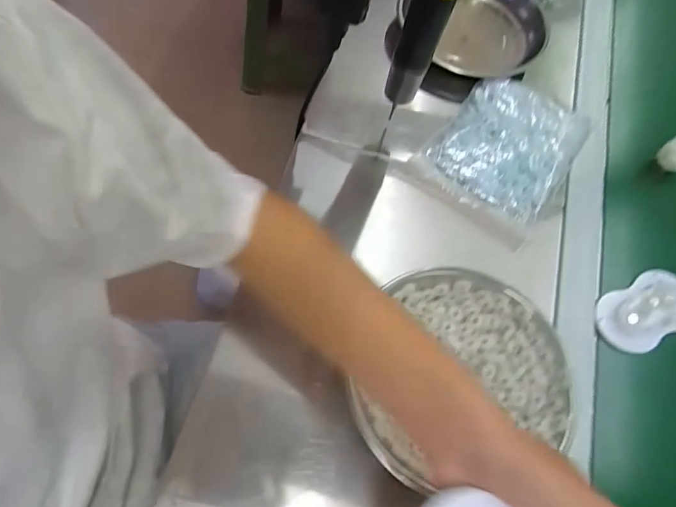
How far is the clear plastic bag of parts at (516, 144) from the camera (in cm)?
48.3
